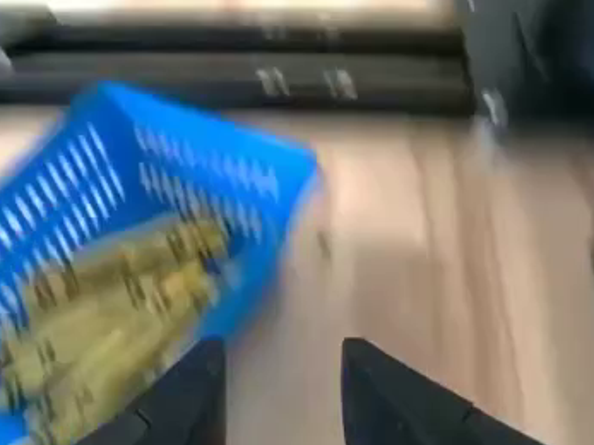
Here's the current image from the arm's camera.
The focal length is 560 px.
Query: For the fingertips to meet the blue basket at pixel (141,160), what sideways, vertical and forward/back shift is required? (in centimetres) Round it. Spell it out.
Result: Six centimetres to the left, one centimetre up, eighteen centimetres forward
